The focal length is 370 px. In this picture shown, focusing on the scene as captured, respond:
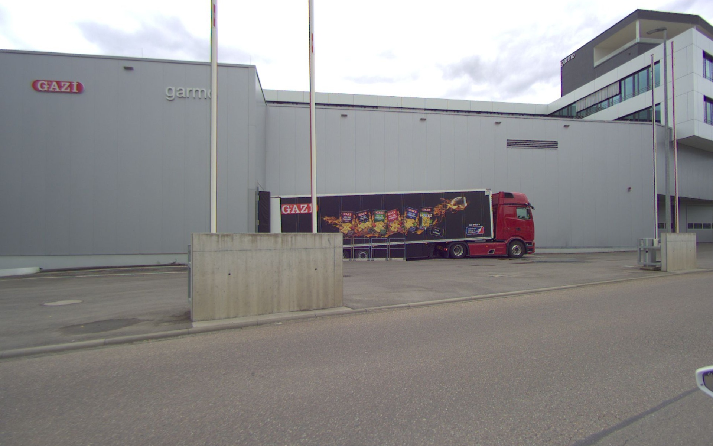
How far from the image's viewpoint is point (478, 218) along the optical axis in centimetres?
2161

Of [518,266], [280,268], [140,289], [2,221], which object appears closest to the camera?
[280,268]

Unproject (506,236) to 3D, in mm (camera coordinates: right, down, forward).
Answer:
(8829, 636, 21958)

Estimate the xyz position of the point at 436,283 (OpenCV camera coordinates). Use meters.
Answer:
(2.05, 1.48, 9.67)

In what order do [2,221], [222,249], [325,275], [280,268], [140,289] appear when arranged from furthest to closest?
[2,221] > [140,289] > [325,275] > [280,268] > [222,249]

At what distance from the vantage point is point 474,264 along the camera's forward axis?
1565 centimetres

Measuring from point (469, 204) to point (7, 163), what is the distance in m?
23.0

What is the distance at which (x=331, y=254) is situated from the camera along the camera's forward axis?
23.0 feet

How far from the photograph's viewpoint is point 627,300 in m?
7.83

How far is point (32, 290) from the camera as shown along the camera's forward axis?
8.85 meters

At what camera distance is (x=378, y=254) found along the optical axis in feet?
63.4

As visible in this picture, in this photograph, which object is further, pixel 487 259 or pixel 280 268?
pixel 487 259

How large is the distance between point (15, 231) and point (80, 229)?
267cm

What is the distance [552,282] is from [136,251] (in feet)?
57.5

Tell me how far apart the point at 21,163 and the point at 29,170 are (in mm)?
465

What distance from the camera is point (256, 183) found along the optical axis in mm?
19176

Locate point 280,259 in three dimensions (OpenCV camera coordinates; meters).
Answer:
(-1.40, 0.58, 6.49)

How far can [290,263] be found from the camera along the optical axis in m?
6.58

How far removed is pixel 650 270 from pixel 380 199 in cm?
1228

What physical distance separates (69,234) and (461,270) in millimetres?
17525

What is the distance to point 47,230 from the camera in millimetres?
16744

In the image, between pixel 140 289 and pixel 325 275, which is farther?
pixel 140 289

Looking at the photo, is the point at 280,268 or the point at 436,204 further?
the point at 436,204
